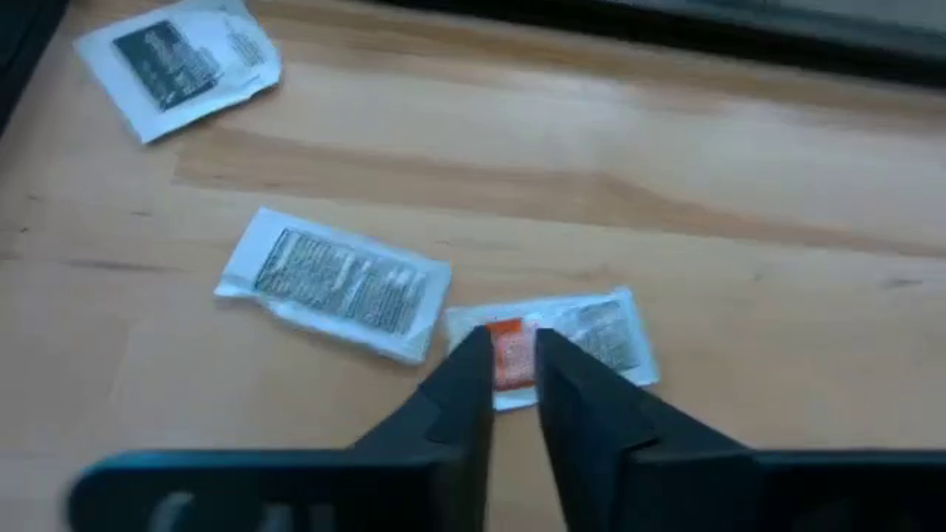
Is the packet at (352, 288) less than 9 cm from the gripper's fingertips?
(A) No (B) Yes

B

